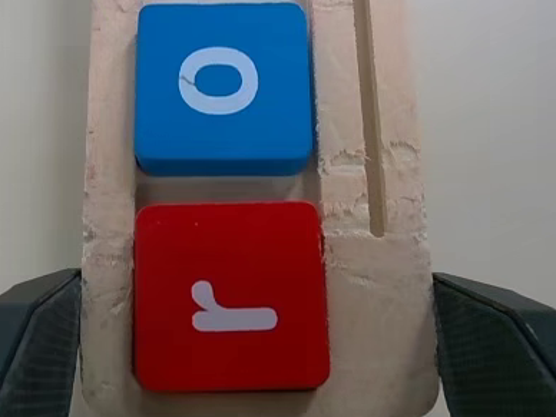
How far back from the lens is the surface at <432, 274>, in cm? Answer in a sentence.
From the viewpoint of this photo, the surface at <432, 274> is 10.2 cm away.
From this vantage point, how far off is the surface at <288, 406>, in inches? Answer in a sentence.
The camera sees the surface at <288, 406> at a depth of 3.6 in.
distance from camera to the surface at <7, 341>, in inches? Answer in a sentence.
The range from the camera to the surface at <7, 341> is 2.5 in.
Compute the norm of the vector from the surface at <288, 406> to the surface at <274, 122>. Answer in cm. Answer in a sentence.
Going straight from the surface at <288, 406> to the surface at <274, 122> covers 4.9 cm.
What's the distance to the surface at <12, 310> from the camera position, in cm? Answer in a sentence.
The z-distance from the camera to the surface at <12, 310> is 7.1 cm.
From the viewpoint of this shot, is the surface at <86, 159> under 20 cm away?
yes
